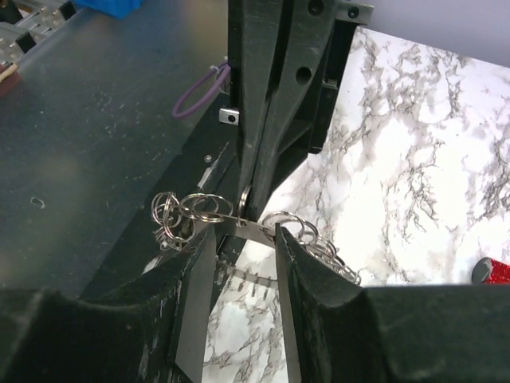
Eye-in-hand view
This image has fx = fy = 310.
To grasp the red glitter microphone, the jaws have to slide right.
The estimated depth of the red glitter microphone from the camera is fourteen inches.
